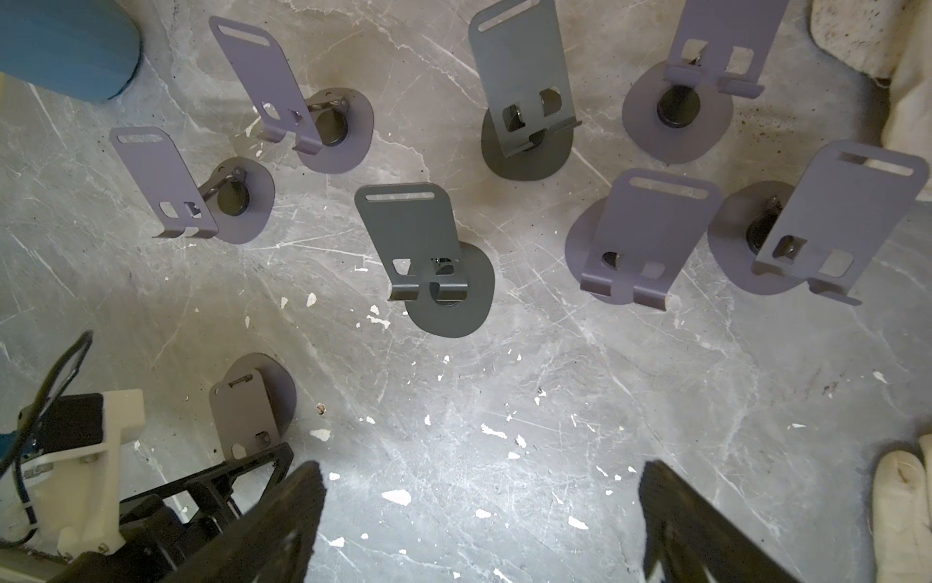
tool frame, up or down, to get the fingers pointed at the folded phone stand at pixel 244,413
Down

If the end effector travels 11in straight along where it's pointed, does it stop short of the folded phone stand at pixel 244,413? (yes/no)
No

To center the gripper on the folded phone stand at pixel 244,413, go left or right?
Left

